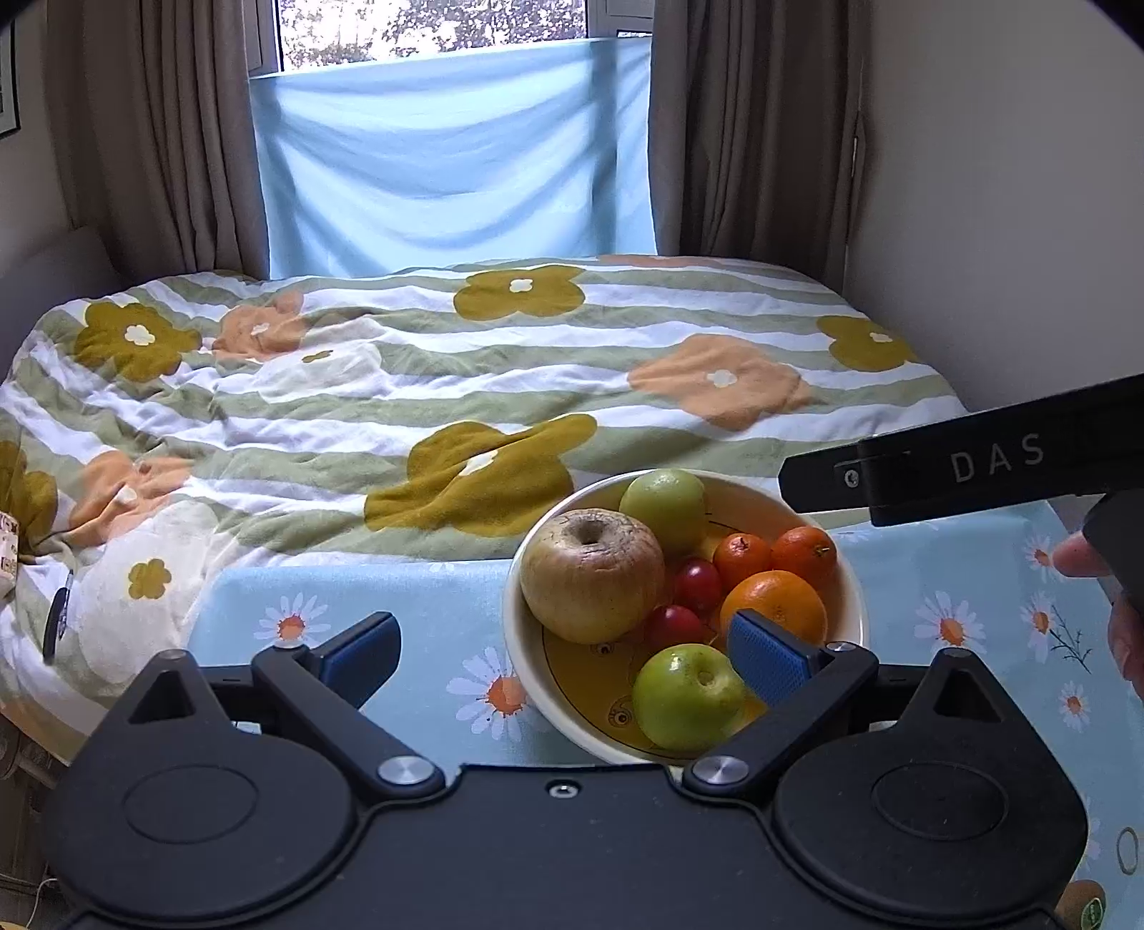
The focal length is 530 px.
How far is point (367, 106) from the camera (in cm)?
109.1
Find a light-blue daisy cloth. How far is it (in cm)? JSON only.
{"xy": [344, 609], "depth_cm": 31.3}
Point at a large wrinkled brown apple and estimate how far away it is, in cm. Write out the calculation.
Pixel: (591, 575)
Edges: (540, 623), (644, 523)
Span in the image = √((644 - 540)² + (623 - 523)²) = 144 px
True span ≈ 7.3 cm
Distance = focal length · true span / span in the image = 530 · 7.3 / 144 = 26.9 cm
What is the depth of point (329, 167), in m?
1.190
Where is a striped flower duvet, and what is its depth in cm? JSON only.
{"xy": [464, 373], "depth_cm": 85.9}
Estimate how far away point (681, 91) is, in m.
1.021
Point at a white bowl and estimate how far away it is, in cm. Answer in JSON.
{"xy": [855, 594], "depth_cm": 26.9}
